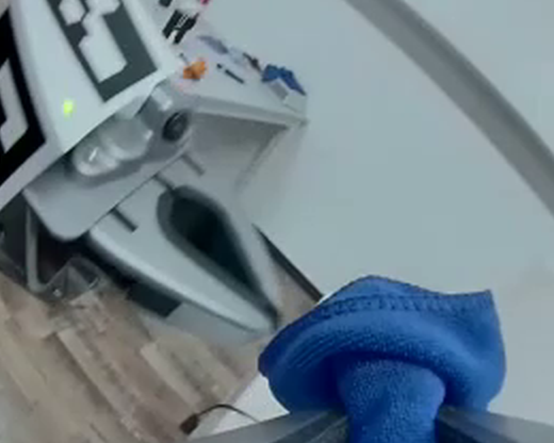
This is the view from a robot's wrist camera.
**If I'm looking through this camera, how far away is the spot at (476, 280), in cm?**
140.0

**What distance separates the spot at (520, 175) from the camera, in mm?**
1230

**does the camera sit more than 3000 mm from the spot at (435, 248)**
No

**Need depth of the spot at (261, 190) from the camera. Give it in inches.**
77.2

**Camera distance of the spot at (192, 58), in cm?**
127.1

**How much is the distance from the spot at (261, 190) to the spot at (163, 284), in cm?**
183.2

